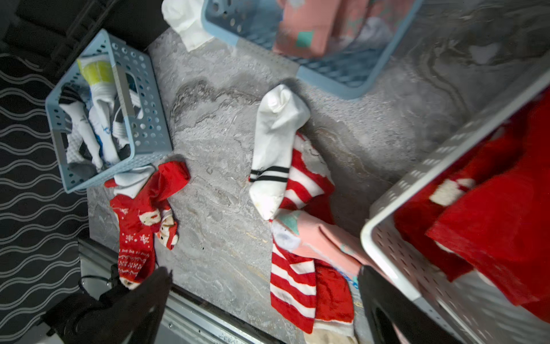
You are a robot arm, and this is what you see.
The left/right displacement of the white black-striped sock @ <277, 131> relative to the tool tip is 1 centimeter right.
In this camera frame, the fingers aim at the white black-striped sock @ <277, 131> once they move up.
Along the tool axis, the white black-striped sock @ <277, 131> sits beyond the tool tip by 18 centimeters.
